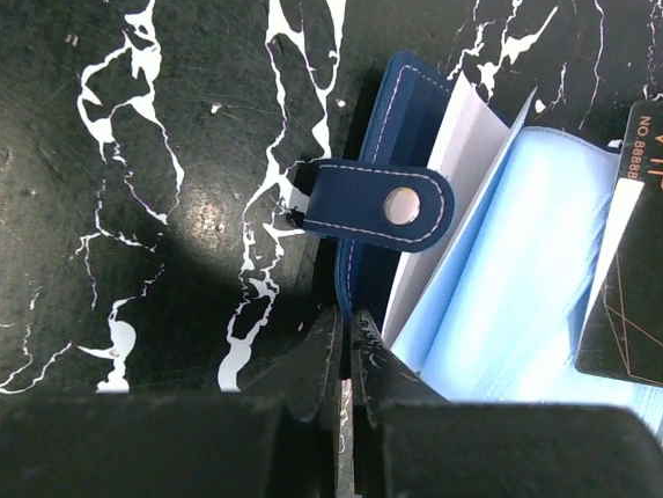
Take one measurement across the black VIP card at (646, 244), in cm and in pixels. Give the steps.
Real size ≈ 8.5 cm
Edges: (646, 101), (646, 383)
Apparent size = 383 - 101 = 282 px
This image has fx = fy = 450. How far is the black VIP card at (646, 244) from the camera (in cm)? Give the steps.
Depth = focal length · real size / apparent size = 450 · 8.5 / 282 = 13.6 cm
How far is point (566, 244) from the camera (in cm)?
14.5
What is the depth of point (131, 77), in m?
0.113
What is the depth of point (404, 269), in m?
0.144
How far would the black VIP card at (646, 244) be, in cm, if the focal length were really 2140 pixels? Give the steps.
Depth = focal length · real size / apparent size = 2140 · 8.5 / 282 = 64.5 cm
